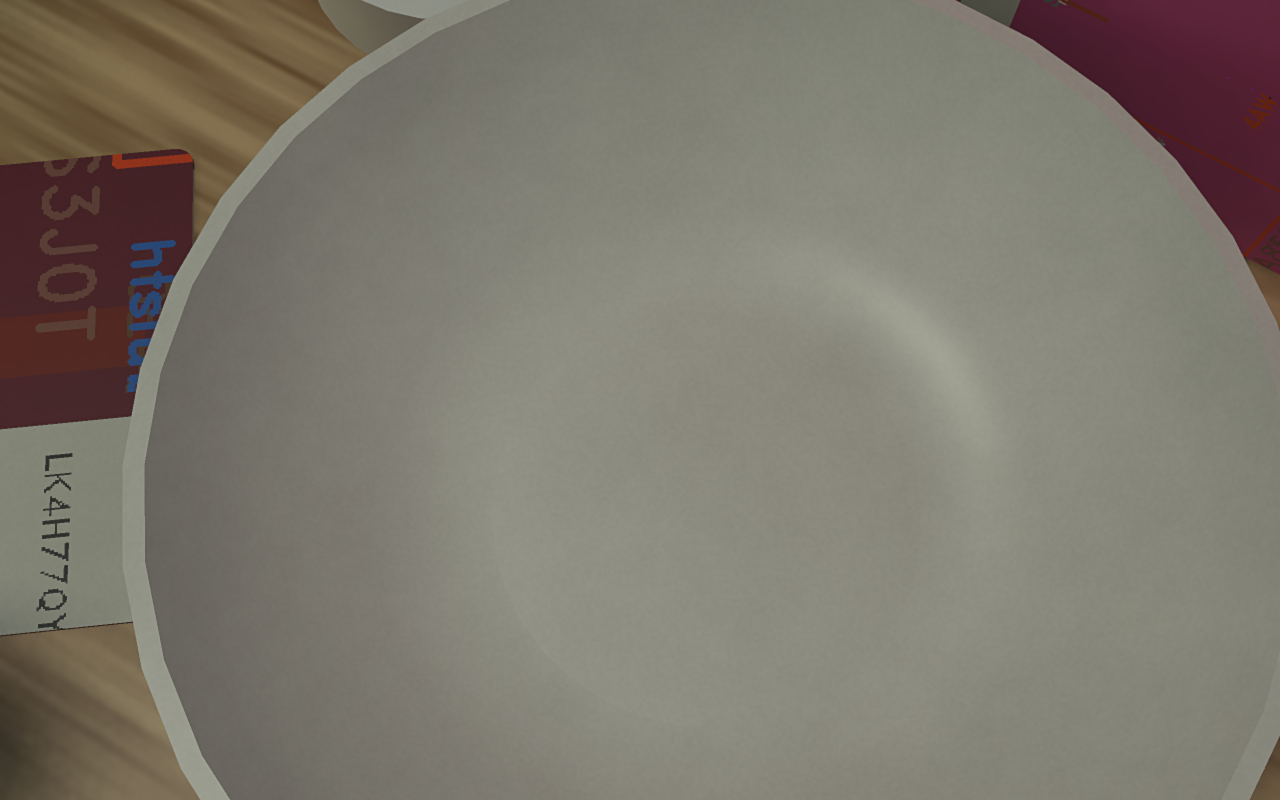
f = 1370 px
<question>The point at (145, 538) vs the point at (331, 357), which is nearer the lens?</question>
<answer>The point at (145, 538).</answer>
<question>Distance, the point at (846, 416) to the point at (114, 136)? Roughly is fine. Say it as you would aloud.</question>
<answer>Fourteen centimetres.</answer>
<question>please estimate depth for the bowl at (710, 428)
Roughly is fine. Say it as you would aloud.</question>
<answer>Twenty-three centimetres.</answer>
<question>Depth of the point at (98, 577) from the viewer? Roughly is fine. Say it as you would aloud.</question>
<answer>Twenty-two centimetres.</answer>
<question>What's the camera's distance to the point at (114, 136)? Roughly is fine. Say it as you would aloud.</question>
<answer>Twenty-five centimetres.</answer>
